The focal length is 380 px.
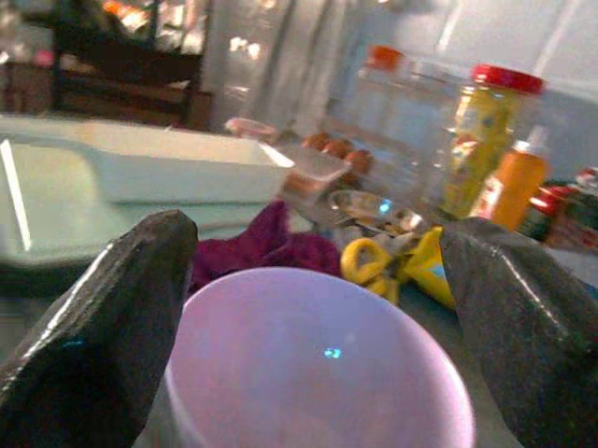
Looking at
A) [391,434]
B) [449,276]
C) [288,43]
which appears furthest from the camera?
[288,43]

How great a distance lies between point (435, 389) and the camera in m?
0.181

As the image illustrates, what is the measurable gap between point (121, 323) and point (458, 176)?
0.609 metres

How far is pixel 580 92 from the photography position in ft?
1.828

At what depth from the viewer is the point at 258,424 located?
0.605 ft

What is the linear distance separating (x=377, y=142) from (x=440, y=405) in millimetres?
605

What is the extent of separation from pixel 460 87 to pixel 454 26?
14.9cm

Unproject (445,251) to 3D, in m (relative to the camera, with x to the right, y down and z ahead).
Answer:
(0.039, 0.009, 0.100)

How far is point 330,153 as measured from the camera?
0.682 meters

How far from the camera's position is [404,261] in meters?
0.356

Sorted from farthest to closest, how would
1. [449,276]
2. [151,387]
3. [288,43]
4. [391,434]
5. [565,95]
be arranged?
[288,43] > [565,95] > [391,434] > [449,276] > [151,387]

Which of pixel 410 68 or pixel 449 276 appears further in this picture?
pixel 410 68

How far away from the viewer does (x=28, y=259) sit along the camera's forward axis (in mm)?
241

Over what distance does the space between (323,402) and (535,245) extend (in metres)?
0.162

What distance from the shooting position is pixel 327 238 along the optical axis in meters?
0.384

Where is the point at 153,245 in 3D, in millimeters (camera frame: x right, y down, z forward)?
(-28, 5, 73)

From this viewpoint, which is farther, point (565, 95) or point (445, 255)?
point (565, 95)

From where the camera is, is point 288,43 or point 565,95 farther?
point 288,43

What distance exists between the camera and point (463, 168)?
589 mm

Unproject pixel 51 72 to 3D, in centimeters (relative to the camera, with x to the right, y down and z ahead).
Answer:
(-64.3, -38.0, 98.2)

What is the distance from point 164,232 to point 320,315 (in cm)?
16.2

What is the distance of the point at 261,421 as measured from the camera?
0.610 feet

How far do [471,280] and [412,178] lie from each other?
59.5cm
